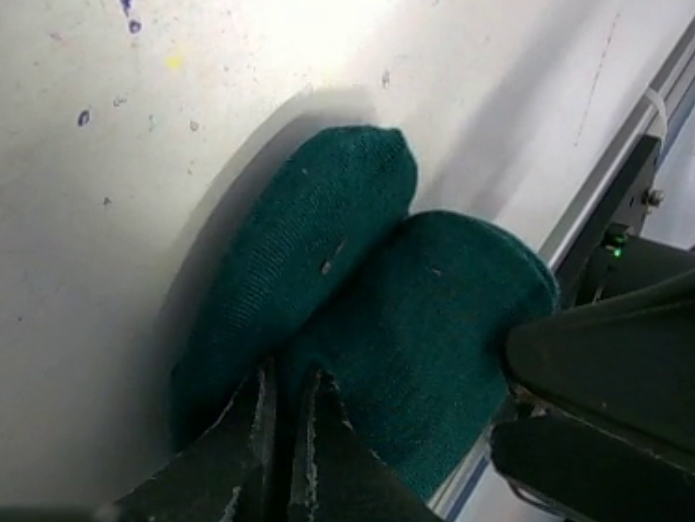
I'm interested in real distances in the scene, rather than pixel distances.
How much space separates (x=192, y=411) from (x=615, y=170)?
31.7 cm

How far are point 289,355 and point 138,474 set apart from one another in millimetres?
37

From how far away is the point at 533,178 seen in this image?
28.1cm

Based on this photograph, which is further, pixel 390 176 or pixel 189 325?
pixel 390 176

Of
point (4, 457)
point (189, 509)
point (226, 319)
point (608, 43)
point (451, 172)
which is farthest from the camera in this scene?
point (608, 43)

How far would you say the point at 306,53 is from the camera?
0.138m

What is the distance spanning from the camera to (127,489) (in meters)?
0.131

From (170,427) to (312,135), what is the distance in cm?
6.3

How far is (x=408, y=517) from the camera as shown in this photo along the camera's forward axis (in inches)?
2.98

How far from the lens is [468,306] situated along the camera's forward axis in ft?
0.518

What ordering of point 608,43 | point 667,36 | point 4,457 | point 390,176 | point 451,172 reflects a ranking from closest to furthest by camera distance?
point 4,457, point 390,176, point 451,172, point 608,43, point 667,36

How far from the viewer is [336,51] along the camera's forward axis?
5.73 inches

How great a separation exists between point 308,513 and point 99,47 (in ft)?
0.219

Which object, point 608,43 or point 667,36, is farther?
point 667,36

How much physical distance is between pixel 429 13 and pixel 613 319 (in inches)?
3.20

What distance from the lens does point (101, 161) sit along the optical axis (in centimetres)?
10.4

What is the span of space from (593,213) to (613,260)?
27 millimetres

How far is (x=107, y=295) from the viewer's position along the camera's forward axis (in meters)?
0.113

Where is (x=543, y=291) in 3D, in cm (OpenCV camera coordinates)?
(4.3, 0.7, 16.2)

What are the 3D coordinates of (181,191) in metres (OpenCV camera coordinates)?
(-0.027, -0.011, 0.120)

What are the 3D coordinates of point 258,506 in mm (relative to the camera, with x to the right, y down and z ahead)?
(-10, 28, 80)

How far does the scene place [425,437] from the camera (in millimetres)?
148

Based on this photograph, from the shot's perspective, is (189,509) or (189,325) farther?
(189,325)
